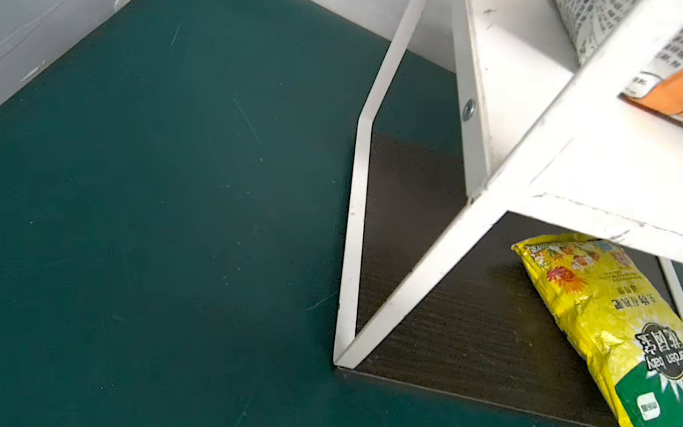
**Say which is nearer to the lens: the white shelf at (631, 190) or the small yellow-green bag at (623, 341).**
white shelf

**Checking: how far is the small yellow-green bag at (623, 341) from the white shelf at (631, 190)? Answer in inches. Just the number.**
7.0

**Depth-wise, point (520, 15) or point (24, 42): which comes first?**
point (520, 15)

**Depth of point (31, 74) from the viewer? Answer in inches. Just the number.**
13.1

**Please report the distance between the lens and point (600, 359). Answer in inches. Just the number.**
11.1

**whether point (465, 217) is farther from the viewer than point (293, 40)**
No

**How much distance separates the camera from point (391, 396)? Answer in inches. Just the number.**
10.3

